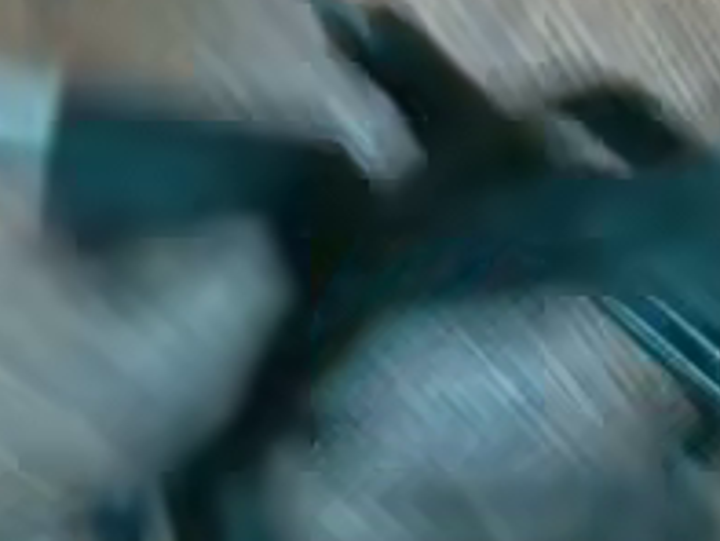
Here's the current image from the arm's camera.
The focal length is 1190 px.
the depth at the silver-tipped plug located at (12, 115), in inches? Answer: Roughly 7.3 inches from the viewpoint.
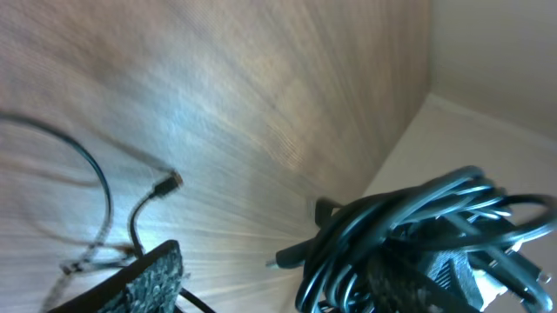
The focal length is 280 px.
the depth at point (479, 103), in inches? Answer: Roughly 27.7 inches from the viewpoint.
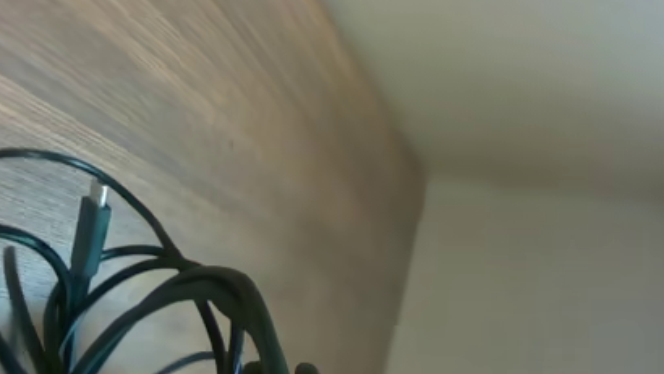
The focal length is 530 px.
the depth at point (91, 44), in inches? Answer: Roughly 11.5 inches from the viewpoint.
